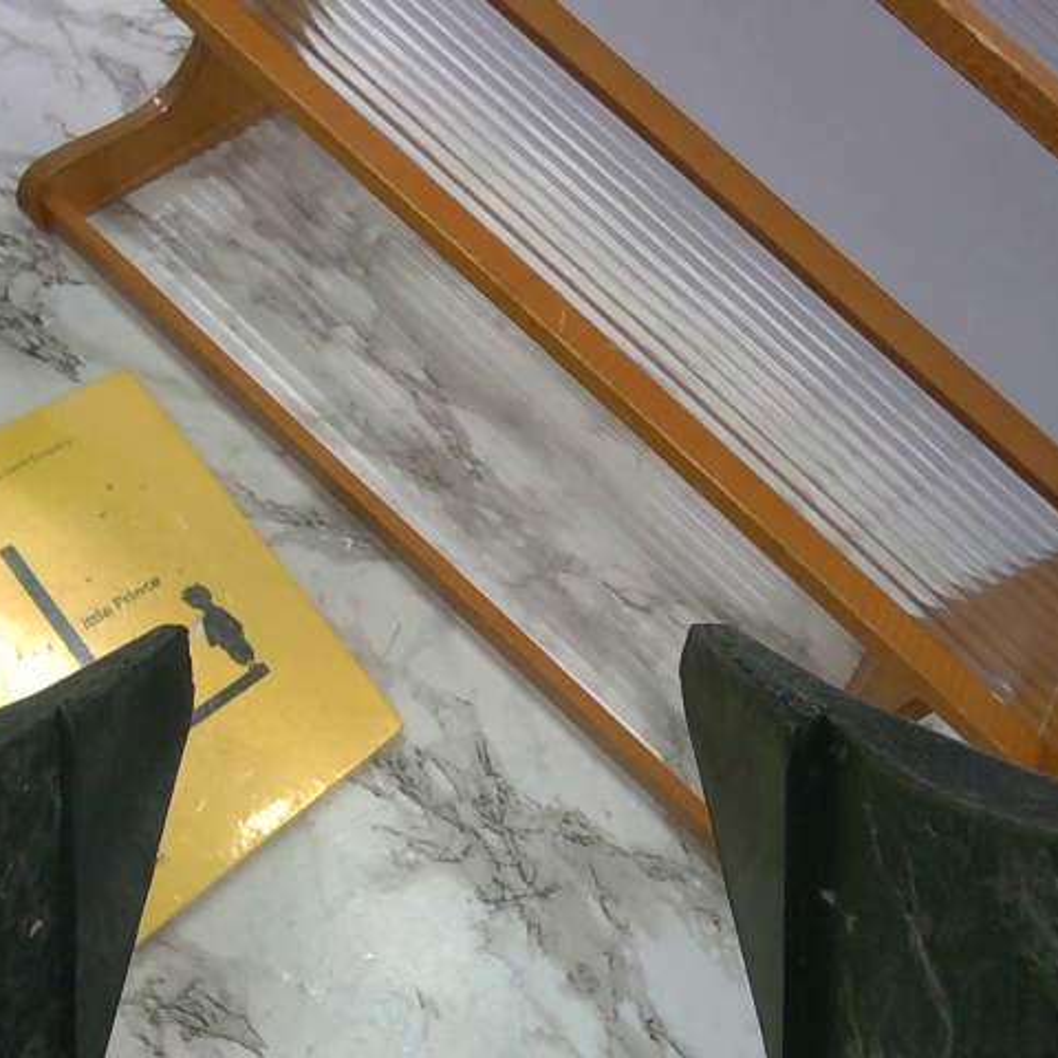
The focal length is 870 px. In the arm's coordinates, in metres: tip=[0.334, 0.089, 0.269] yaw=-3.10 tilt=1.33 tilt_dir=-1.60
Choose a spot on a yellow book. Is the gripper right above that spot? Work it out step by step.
Yellow book: at (56, 618)
Where the gripper would land: (289, 816)
Error right in the picture ~ -0.103 m
Error up in the picture ~ 0.075 m
Picture right, in the arm's axes = (cos(yaw), sin(yaw)) = (cos(-3.10), sin(-3.10)) = (-0.999, -0.042)
Picture up, in the arm's axes = (-sin(yaw), cos(yaw)) = (0.042, -0.999)
Move = error right * picture right + error up * picture up = -0.103 * (-0.999, -0.042) + 0.075 * (0.042, -0.999) = (0.106, -0.071) m
New position = tip + move = (0.334, 0.089) + (0.106, -0.071) = (0.440, 0.018) m
Distance to move = sqrt(0.106**2 + (-0.071)**2) = 0.128 m
Lined up (within 0.02 m)? 0.128 >= 0.02, so no
